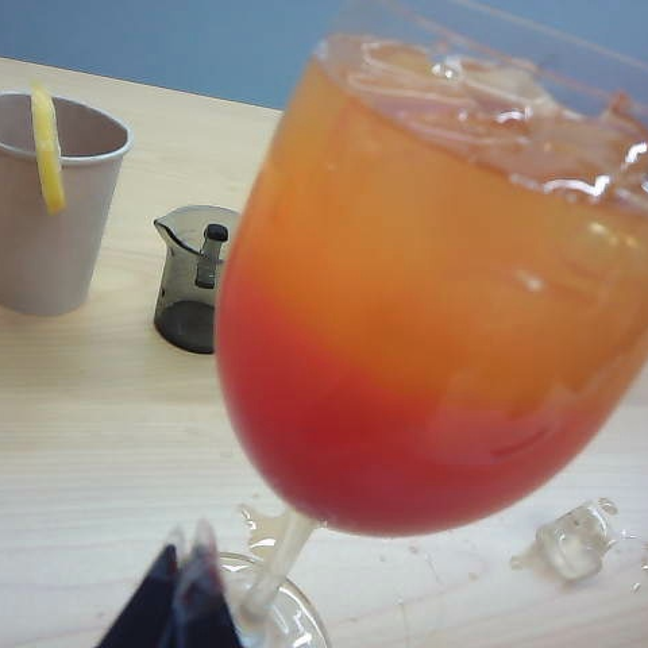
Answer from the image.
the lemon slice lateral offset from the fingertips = left: 7 cm
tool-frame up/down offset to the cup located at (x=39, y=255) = down: 3 cm
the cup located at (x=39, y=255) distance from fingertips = 23 cm
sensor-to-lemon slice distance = 23 cm
